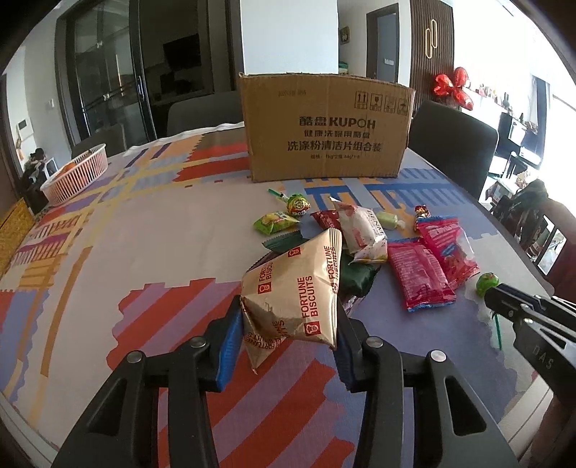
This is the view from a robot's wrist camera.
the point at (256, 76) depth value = 20 cm
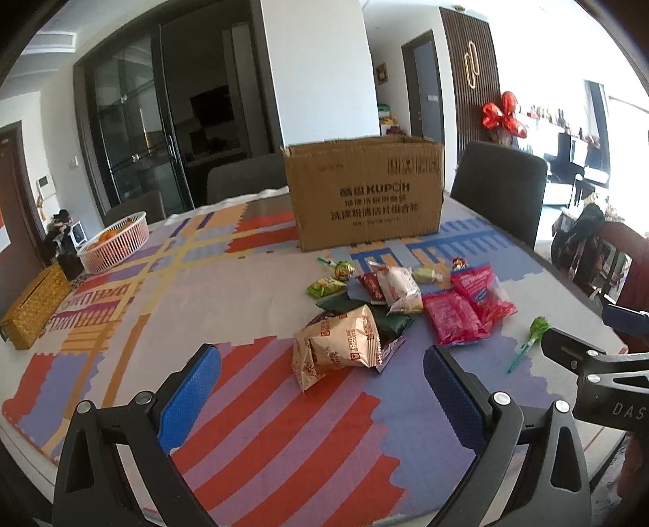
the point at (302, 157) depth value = 30 cm
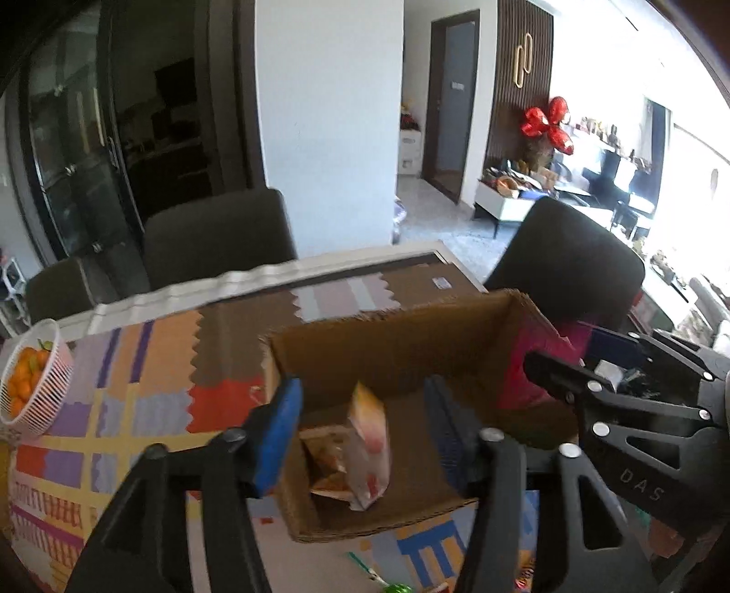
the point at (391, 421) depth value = 30 cm
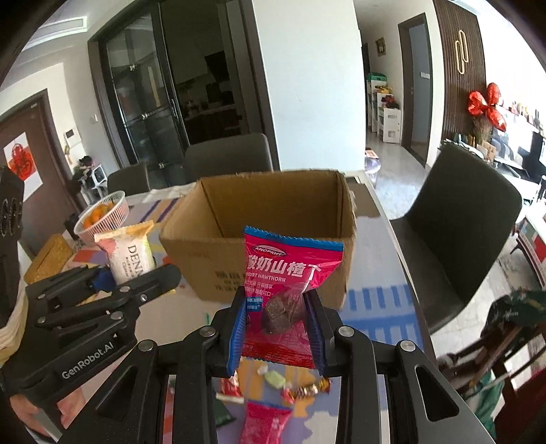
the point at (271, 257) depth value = 11 cm
